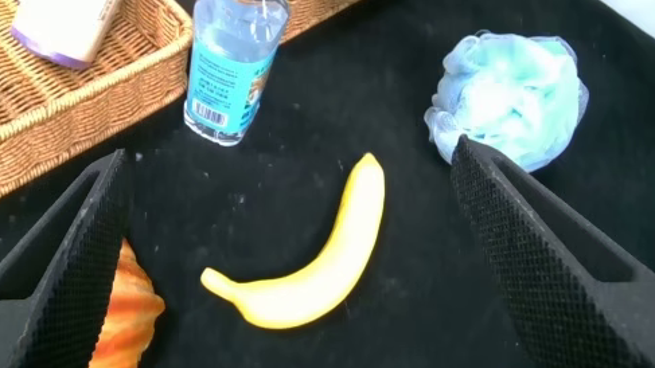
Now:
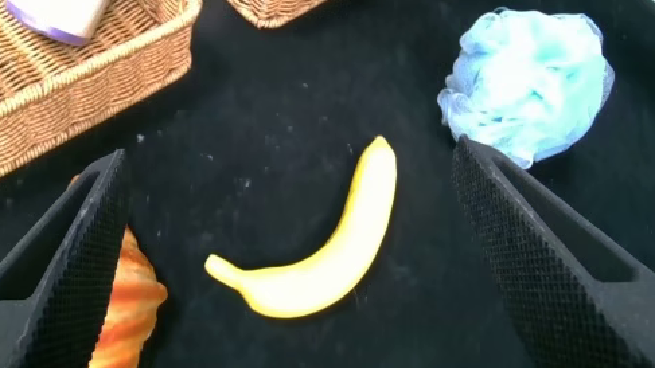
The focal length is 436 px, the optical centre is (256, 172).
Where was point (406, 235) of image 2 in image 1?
[395, 248]
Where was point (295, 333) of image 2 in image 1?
[288, 344]
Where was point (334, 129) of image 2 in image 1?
[325, 147]
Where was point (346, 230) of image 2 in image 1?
[337, 242]
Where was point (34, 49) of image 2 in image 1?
[37, 72]
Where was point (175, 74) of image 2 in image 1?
[172, 95]
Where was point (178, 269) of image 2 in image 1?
[175, 283]
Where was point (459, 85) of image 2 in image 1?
[444, 103]
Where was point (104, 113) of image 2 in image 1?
[104, 133]
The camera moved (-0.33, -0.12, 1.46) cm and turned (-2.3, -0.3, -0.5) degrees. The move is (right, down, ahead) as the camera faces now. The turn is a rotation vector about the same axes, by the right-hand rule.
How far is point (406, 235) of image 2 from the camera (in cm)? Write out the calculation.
Same point in image 1: (395, 248)
Lens distortion: small
With the camera's turn undone = (395, 248) rotated by (2.3, 0.3, 0.5) degrees = (396, 231)
Shift in x = 396 − 406 = -10 px
Pixels from centre = 396 − 256 = 140 px
Depth = (focal length × move right − pixels from centre × move ahead) / shift = (436 × (-0.33) − 140 × 1.46) / (-10) = (-143.88 − 204.4) / (-10) = -348.28 / (-10) = 34.8 cm
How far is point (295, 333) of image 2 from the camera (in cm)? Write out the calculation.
Same point in image 1: (288, 344)
Lens distortion: small
With the camera's turn undone = (288, 344) rotated by (2.3, 0.3, 0.5) degrees = (288, 324)
Shift in y = 324 − 333 = -9 px, too small to triangulate
Depth by eye ≈ 29.7 cm
